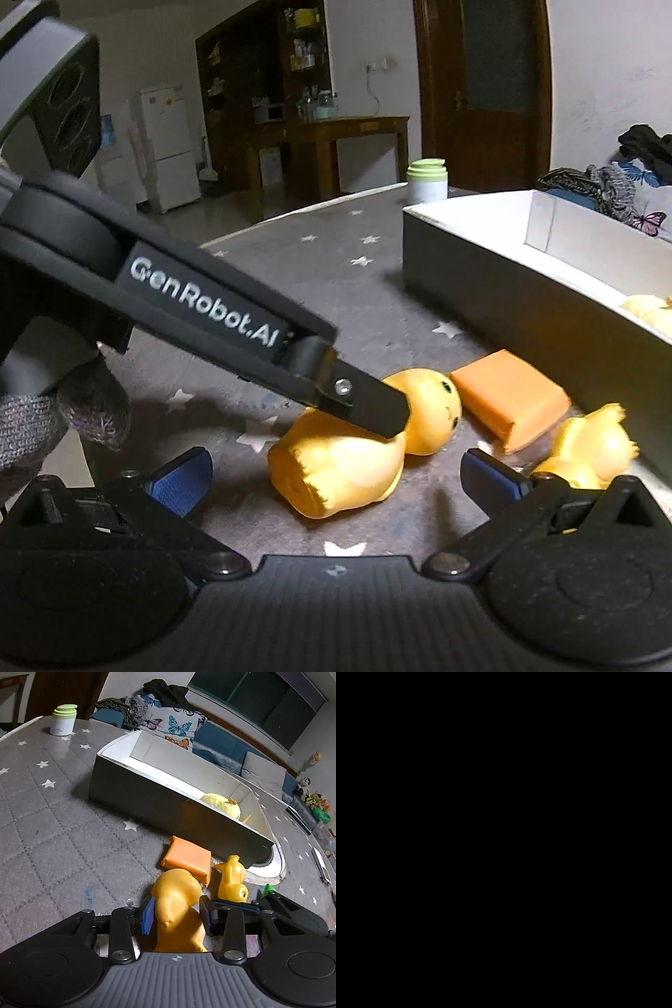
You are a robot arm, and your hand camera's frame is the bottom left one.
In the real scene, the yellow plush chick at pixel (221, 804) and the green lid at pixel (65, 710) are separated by 0.408 meters, point to point.
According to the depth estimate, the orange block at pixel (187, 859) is 0.222 meters from the camera.
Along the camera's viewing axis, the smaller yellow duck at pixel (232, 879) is 0.217 meters out.
